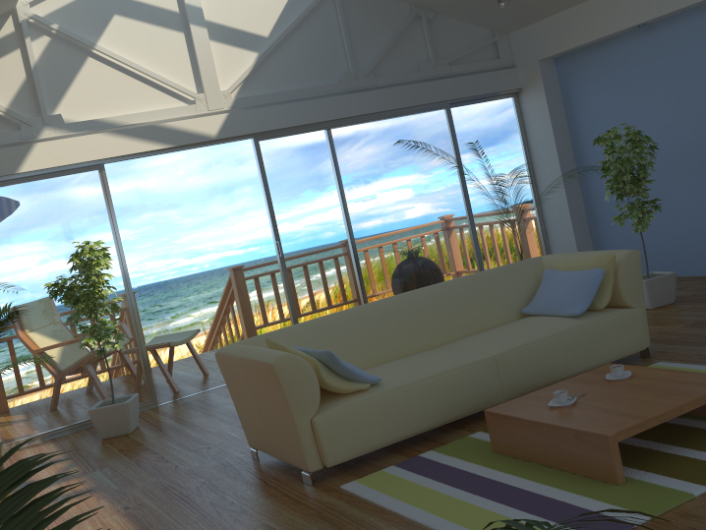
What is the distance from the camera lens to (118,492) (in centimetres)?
478

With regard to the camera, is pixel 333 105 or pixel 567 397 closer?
pixel 567 397

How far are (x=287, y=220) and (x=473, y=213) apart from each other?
1987 millimetres

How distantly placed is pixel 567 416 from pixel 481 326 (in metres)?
1.68

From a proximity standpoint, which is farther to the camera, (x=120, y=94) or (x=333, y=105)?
(x=333, y=105)

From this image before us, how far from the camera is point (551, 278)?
17.8 ft

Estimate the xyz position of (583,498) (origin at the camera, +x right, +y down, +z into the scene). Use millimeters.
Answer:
(869, 877, 3340)

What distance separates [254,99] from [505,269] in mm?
2899

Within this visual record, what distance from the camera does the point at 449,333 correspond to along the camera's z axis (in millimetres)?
5261

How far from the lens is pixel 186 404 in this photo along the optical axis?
677 centimetres

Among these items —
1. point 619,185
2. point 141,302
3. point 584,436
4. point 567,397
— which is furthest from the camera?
point 141,302

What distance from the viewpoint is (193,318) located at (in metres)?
13.8

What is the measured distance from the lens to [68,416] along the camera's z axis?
6.69 metres

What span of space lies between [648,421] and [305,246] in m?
4.49

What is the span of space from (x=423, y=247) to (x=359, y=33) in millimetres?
2056

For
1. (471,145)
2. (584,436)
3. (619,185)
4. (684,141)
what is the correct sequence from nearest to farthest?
(584,436) → (619,185) → (684,141) → (471,145)

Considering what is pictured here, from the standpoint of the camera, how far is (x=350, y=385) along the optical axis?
4.31 m

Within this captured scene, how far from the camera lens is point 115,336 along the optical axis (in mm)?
6203

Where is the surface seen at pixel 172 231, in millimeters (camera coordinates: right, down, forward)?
(-2843, -528, 13682)

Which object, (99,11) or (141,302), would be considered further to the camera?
(141,302)

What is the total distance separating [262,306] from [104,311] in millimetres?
3409

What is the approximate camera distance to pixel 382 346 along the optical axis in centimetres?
505

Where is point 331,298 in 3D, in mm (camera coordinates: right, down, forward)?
(-187, 293, 7699)
